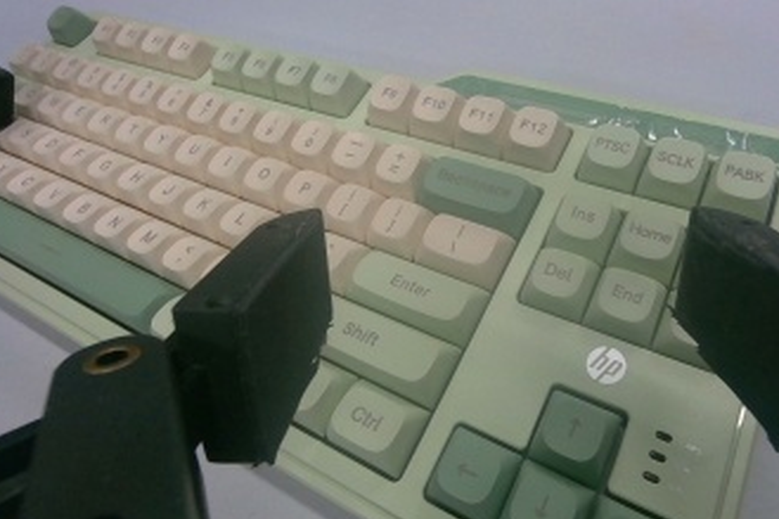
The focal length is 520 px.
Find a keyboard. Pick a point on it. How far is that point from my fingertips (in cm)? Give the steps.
Where the fingertips would meet: pixel (508, 274), depth ≈ 11.2 cm
Keyboard: pixel (514, 404), depth ≈ 13.2 cm
Ahead = object depth − fingertip depth = 13.2 − 11.2 = 2.0 cm
Right of the fingertips ≈ 0.3 cm
Down from the fingertips ≈ 3.5 cm
Straight-line distance = √(ahead² + right² + down²) = √(2.0² + 0.3² + 3.5²) = 4.0 cm
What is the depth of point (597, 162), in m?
0.156
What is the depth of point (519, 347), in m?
0.140
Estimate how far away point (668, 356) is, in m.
0.131
